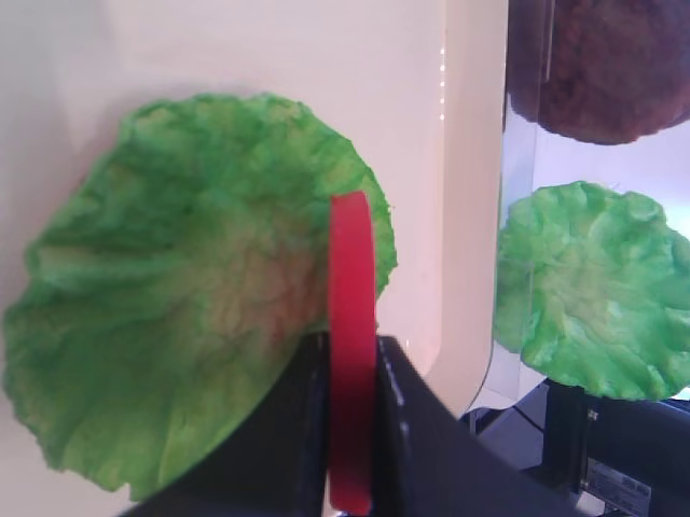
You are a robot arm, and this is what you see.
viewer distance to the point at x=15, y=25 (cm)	12.1
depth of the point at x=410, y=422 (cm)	8.1
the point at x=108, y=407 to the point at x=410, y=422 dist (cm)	8.9
